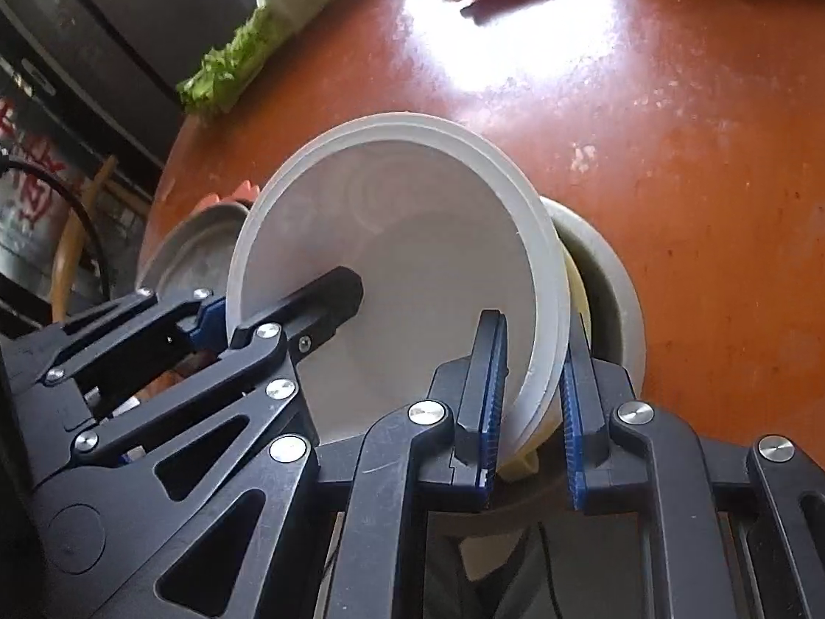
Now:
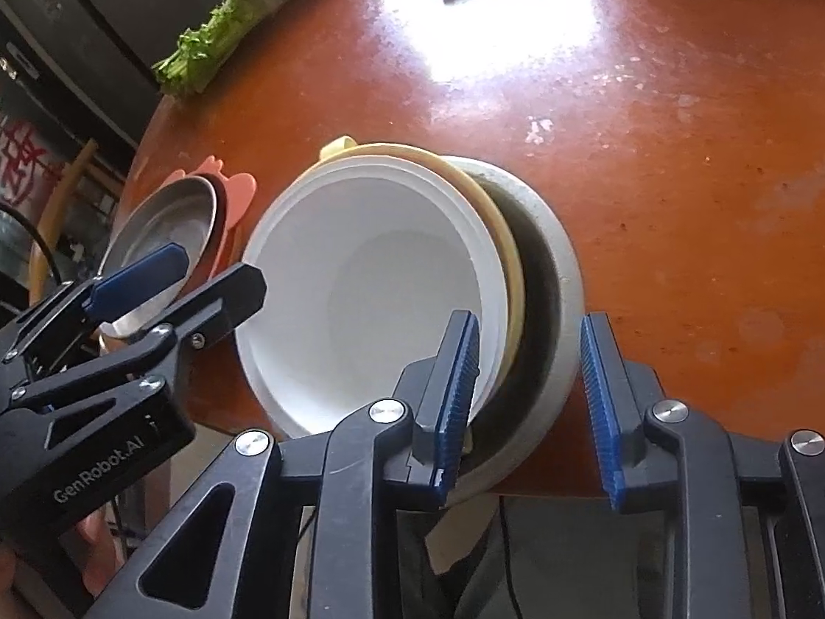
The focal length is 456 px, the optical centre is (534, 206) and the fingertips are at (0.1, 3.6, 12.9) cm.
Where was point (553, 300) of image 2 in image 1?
[613, 326]
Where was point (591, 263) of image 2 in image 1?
[643, 290]
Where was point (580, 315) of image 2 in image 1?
[636, 340]
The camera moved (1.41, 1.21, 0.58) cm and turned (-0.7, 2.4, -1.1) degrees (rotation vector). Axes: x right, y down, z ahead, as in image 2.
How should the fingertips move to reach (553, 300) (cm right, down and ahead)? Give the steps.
Same point in image 1: (613, 326)
Lens distortion: small
Without the rotation = (613, 326) rotated by (0.7, -2.4, 1.1) degrees = (591, 321)
Shift in x = 591 - 553 = 38 px
Pixels from centre = 591 - 534 = 57 px
Depth = (focal length * move right - pixels from centre * move ahead) / shift = (456 * 1.41 - 57 * 0.58) / 38 = (642.96 - 33.06) / 38 = 609.9 / 38 = 16.1 cm
Right of the camera = (x - centre x) * depth / focal length = (553 - 534) * 16.1 / 456 = 0.7 cm
Down from the camera = (y - centre y) * depth / focal length = (300 - 206) * 16.1 / 456 = 3.3 cm
From the fingertips = (right, down, depth) - fingertips = (0.7, 3.3, 16.1) - (0.1, 3.6, 12.9) = (0.6, -0.3, 3.2) cm
Between the fingers? no
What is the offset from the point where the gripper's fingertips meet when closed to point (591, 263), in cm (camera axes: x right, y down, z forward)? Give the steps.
Same point in image 1: (643, 290)
Lens distortion: small
Without the rotation = (643, 290) rotated by (0.7, -2.4, 1.1) degrees = (621, 285)
Shift in x = 621 - 591 = 30 px
Pixels from centre = 621 - 534 = 87 px
Depth = (focal length * move right - pixels from centre * move ahead) / shift = (456 * 1.41 - 87 * 0.58) / 30 = (642.96 - 50.46) / 30 = 592.5 / 30 = 19.8 cm
Right of the camera = (x - centre x) * depth / focal length = (591 - 534) * 19.8 / 456 = 2.5 cm
Down from the camera = (y - centre y) * depth / focal length = (263 - 206) * 19.8 / 456 = 2.5 cm
From the fingertips = (right, down, depth) - fingertips = (2.5, 2.5, 19.8) - (0.1, 3.6, 12.9) = (2.4, -1.1, 6.9) cm
Between the fingers? no
